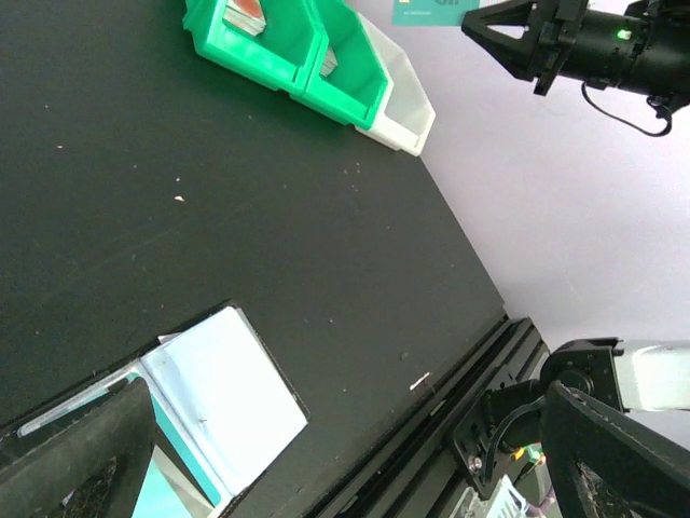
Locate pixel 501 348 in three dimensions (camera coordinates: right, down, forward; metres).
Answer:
(0.219, 0.120, 0.595)

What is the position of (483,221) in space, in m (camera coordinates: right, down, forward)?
(0.243, -0.072, 0.749)

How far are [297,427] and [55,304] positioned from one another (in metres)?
0.160

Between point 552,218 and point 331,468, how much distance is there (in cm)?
56.5

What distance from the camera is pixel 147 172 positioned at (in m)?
0.305

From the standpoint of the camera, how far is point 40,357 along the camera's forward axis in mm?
207

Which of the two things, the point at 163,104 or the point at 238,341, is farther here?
the point at 163,104

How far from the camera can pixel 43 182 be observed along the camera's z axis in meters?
0.248

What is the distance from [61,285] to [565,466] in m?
0.248

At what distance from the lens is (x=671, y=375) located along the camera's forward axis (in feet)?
1.161

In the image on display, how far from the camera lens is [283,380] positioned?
0.303 meters

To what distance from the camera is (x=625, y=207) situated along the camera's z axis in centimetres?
63.1

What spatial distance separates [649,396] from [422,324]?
0.214 metres

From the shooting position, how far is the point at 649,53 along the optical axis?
0.355m

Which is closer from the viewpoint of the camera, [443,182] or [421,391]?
[421,391]

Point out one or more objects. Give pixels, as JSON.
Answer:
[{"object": "thin teal plastic credit card", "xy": [426, 11]}]

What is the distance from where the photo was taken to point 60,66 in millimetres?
295
